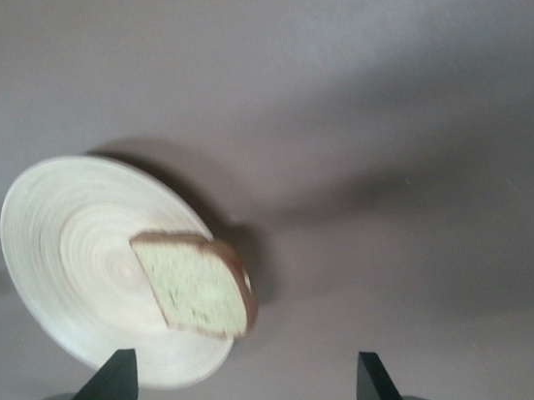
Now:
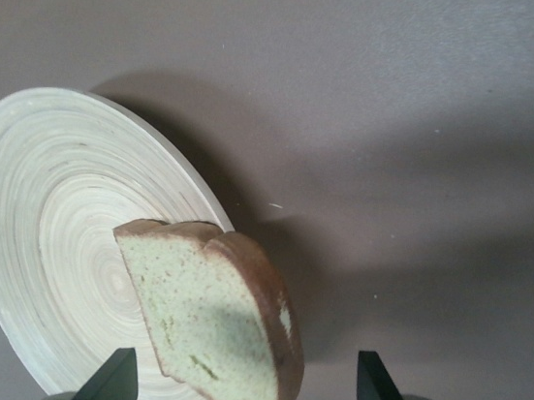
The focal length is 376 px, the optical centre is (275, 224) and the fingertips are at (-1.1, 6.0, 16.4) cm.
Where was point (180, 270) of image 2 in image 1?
[184, 262]
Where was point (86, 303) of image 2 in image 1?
[101, 288]
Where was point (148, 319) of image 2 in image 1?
[157, 292]
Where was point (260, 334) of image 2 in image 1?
[236, 291]
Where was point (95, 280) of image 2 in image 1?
[108, 272]
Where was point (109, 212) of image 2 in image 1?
[118, 227]
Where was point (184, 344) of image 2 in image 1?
[186, 305]
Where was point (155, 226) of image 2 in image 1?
[161, 236]
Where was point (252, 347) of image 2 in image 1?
[231, 298]
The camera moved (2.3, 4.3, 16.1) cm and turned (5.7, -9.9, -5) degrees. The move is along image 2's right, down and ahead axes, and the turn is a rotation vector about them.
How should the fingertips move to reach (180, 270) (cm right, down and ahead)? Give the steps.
Match in image 1: (184, 262)
Lens distortion: small
With the camera's turn undone = (184, 262) rotated by (-5.7, 9.9, 5) degrees = (245, 294)
Shift in x = 245 - 180 = 65 px
Pixels from centre = 245 - 275 = -30 px
Depth = (focal length * move right - pixels from centre * move ahead) / shift = (376 * 2.3 - (-30) * 16.1) / 65 = (864.8 - (-483)) / 65 = 1347.8 / 65 = 20.7 cm
Right of the camera = (x - centre x) * depth / focal length = (180 - 275) * 20.7 / 376 = -5.2 cm
Down from the camera = (y - centre y) * depth / focal length = (270 - 224) * 20.7 / 376 = 2.5 cm
Offset = (right, down, depth) - fingertips = (-5.2, 2.5, 20.7) - (-1.1, 6.0, 16.4) = (-4.1, -3.5, 4.3) cm
If I closed now, would that point be between the fingertips? no
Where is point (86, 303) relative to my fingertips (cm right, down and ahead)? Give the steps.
Match in image 1: (101, 288)
Lens distortion: small
With the camera's turn undone = (101, 288) rotated by (-5.7, 9.9, 5) degrees = (166, 310)
Shift in x = 166 - 86 = 80 px
Pixels from centre = 166 - 275 = -109 px
Depth = (focal length * move right - pixels from centre * move ahead) / shift = (376 * 2.3 - (-109) * 16.1) / 80 = (864.8 - (-1754.9)) / 80 = 2619.7 / 80 = 32.7 cm
Right of the camera: about -16.5 cm
Down from the camera: about 7.0 cm
Offset = (right, down, depth) - fingertips = (-16.5, 7.0, 32.7) - (-1.1, 6.0, 16.4) = (-15.4, 1.0, 16.3) cm
If I closed now, would that point be between the fingertips? no
